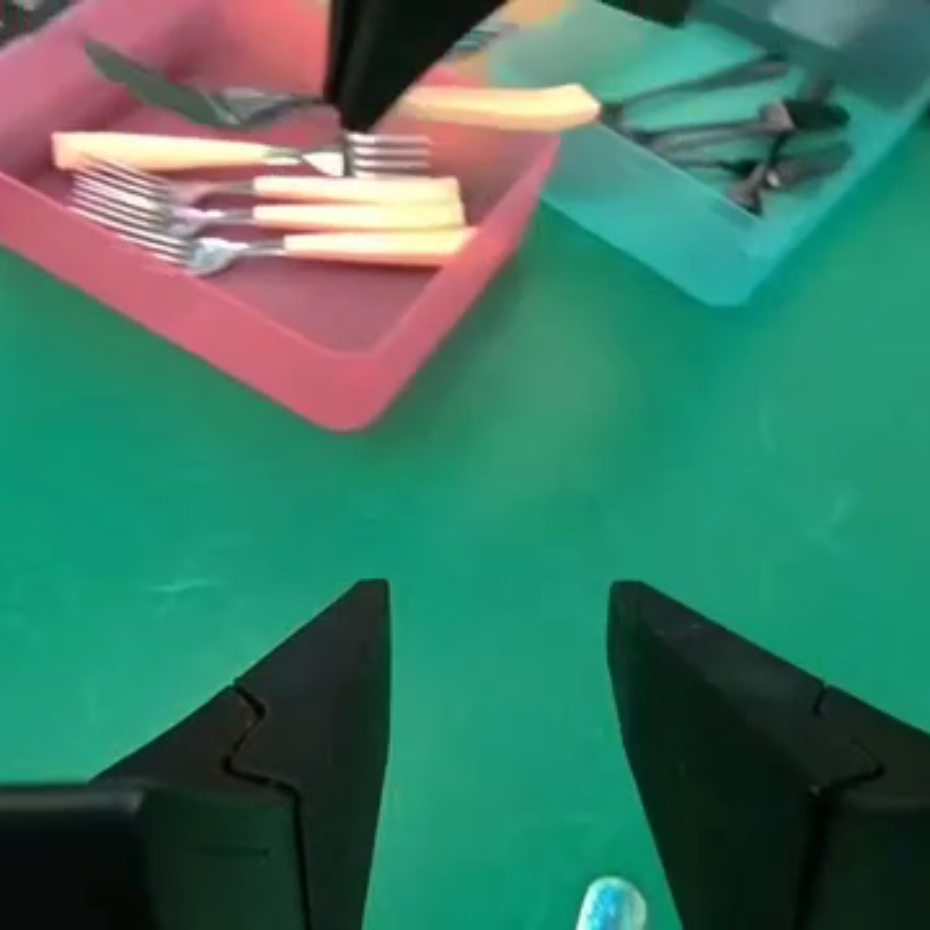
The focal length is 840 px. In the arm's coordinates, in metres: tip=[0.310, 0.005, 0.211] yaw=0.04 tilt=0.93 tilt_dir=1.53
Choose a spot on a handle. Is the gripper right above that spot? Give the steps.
Handle: at (153, 153)
Spot straight below the gripper: (395, 866)
Offset right in the picture ≈ -0.138 m
Offset up in the picture ≈ 0.348 m
Picture right, in the arm's axes = (cos(yaw), sin(yaw)) = (cos(0.04), sin(0.04)) = (0.999, 0.040)
Picture up, in the arm's axes = (-sin(yaw), cos(yaw)) = (-0.040, 0.999)
Move = offset right * picture right + offset up * picture up = -0.138 * (0.999, 0.040) + 0.348 * (-0.040, 0.999) = (-0.152, 0.342) m
Target = tip + move = (0.310, 0.005) + (-0.152, 0.342) = (0.158, 0.347) m
Distance to move = sqrt((-0.152)^2 + 0.342^2) = 0.374 m
Lined up (within 0.02 m)? 0.374 >= 0.02, so no
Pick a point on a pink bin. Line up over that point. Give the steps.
Pink bin: at (298, 350)
Spot straight below the gripper: (395, 866)
Offset right in the picture ≈ -0.046 m
Offset up in the picture ≈ 0.183 m
Picture right, in the arm's axes = (cos(yaw), sin(yaw)) = (cos(0.04), sin(0.04)) = (0.999, 0.040)
Picture up, in the arm's axes = (-sin(yaw), cos(yaw)) = (-0.040, 0.999)
Move = offset right * picture right + offset up * picture up = -0.046 * (0.999, 0.040) + 0.183 * (-0.040, 0.999) = (-0.053, 0.181) m
Target = tip + move = (0.310, 0.005) + (-0.053, 0.181) = (0.257, 0.186) m
Distance to move = sqrt((-0.053)^2 + 0.181^2) = 0.189 m
Lined up before the move (within 0.02 m)? 0.189 >= 0.02, so no
